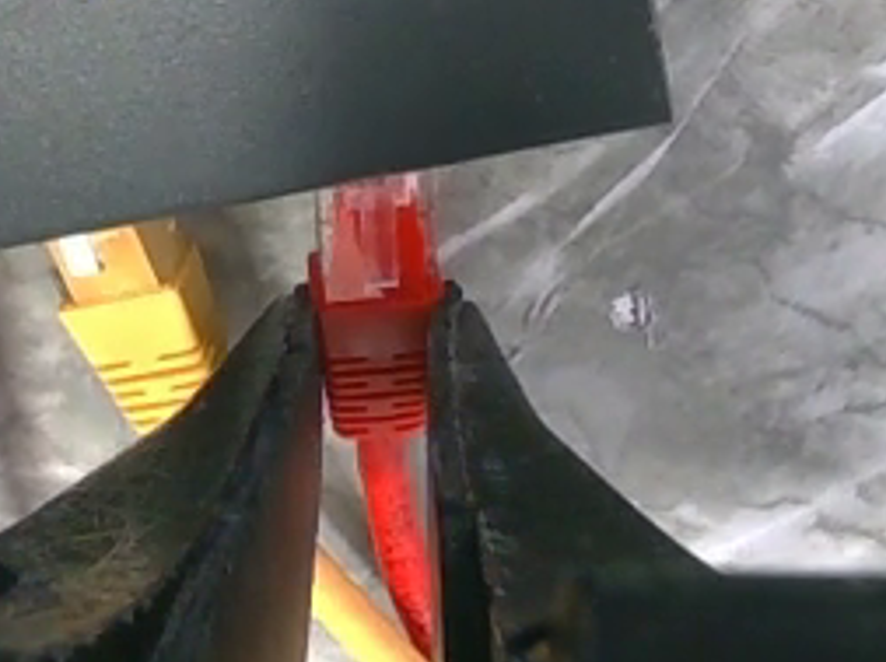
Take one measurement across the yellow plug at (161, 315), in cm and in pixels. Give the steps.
Physical size: about 1.5 cm
Opposite edges: (77, 344), (210, 299)
Size in pixels = sqrt((210 - 77)^2 + (344 - 299)^2) = 140 px
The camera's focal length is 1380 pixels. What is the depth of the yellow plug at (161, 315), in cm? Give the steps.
Depth = focal length * physical size / size in pixels = 1380 * 1.5 / 140 = 14.8 cm
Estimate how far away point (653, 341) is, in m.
0.15
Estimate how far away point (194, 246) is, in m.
0.15
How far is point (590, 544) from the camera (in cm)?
8.2
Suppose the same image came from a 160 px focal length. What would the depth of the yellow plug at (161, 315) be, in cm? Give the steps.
Depth = focal length * physical size / size in pixels = 160 * 1.5 / 140 = 1.7 cm
